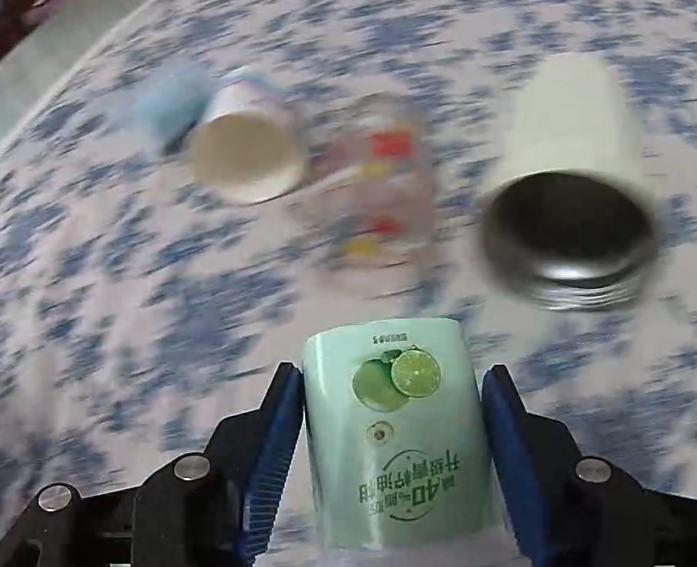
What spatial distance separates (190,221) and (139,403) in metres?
0.127

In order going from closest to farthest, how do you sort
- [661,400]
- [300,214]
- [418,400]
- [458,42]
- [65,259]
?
[418,400]
[661,400]
[300,214]
[65,259]
[458,42]

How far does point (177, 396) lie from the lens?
246 millimetres

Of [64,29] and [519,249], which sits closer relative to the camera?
[519,249]

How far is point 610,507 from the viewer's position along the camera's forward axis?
61 millimetres

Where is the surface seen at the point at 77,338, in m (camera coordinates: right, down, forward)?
(-0.181, 0.038, 0.279)

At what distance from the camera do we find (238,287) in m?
0.275

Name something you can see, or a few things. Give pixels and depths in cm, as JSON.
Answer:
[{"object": "lime label", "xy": [405, 439], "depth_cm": 10.0}]

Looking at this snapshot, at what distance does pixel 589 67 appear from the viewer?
22.4 cm

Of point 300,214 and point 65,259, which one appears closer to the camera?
point 300,214

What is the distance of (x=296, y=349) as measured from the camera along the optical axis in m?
0.247

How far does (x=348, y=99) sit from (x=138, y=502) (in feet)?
1.095

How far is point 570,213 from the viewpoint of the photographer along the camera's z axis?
222 millimetres

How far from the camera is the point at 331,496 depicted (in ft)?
0.327

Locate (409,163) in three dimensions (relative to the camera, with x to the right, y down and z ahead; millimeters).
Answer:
(30, -60, 231)

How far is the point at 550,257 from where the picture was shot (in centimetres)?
23.1

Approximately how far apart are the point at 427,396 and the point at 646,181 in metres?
0.136

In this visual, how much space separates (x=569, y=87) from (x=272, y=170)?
18.6 centimetres
